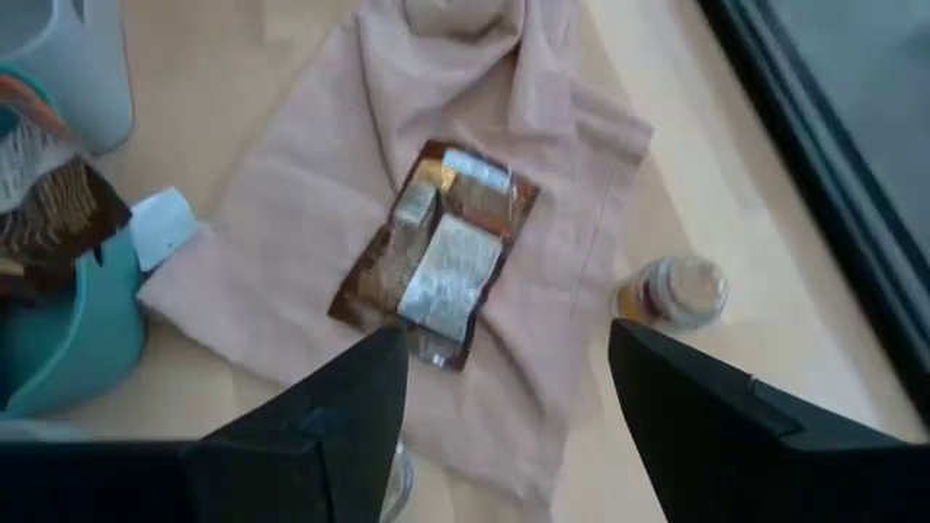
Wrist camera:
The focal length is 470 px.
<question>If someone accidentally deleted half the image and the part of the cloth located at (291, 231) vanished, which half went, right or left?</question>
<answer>left</answer>
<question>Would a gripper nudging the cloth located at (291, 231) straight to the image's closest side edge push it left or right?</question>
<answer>left</answer>
